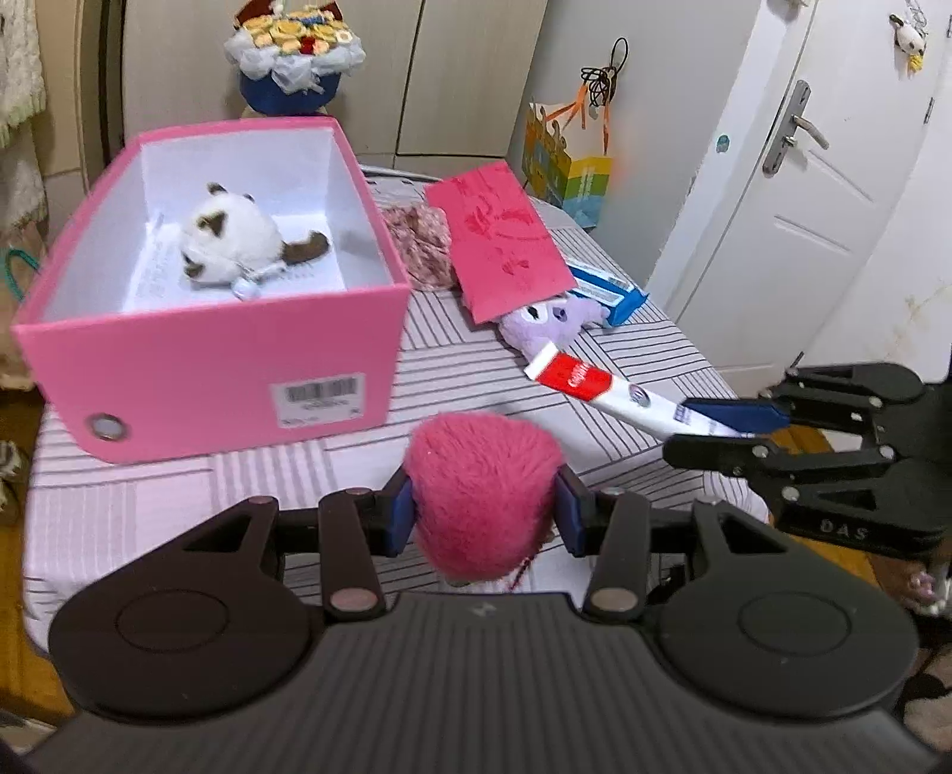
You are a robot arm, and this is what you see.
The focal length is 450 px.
**Would turning the camera left swing it toward or away from the pink box at 150,367?**
Toward.

**If you stood beside the camera facing the same way as the lens, which side is the pink box at 150,367 on, left or right?**
Left.

